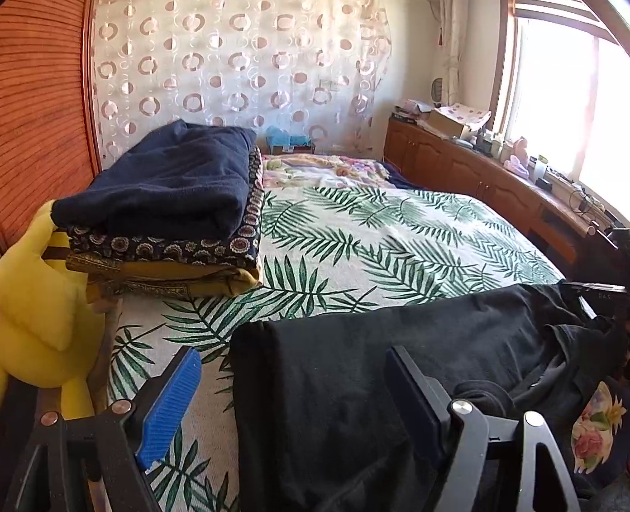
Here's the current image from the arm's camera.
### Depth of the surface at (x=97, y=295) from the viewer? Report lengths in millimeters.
I'd estimate 183 millimeters.

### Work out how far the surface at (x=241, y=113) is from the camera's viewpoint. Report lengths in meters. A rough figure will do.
The surface at (x=241, y=113) sits about 1.68 meters away.

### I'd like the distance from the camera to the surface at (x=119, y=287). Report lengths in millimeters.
It's 190 millimeters away.

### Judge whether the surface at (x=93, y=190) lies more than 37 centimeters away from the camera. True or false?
False

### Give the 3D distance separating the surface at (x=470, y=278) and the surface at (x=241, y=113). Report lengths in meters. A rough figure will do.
Close to 1.82 meters.

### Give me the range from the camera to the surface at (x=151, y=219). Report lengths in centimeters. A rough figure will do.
18 centimeters or so.

